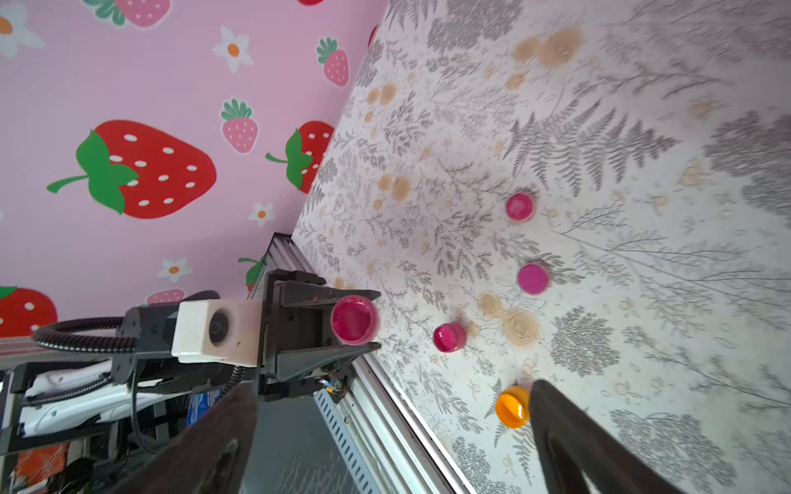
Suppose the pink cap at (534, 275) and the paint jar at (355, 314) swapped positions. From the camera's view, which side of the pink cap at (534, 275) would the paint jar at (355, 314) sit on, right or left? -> Right.
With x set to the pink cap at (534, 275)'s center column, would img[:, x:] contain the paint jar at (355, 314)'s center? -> No.
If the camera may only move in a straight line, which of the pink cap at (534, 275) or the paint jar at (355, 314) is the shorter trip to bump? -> The paint jar.
